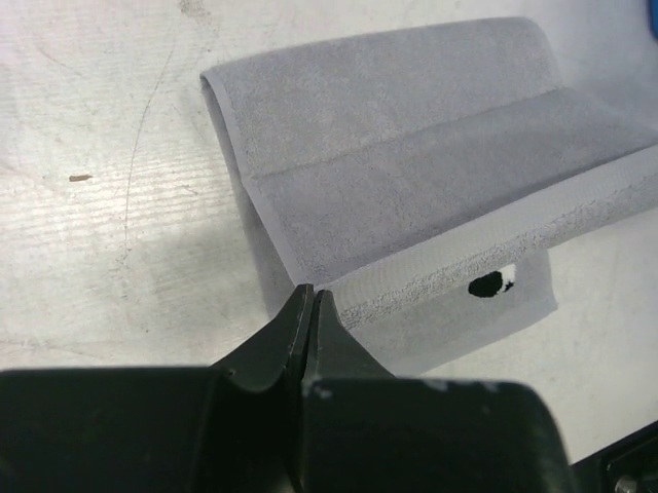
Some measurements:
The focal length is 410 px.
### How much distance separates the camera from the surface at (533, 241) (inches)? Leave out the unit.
7.0

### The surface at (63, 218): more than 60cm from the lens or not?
No.

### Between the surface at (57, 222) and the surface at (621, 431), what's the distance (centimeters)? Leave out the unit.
53.6

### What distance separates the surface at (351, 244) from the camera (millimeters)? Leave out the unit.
213

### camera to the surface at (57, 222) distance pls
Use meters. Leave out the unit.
0.242

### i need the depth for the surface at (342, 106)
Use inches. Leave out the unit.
11.1

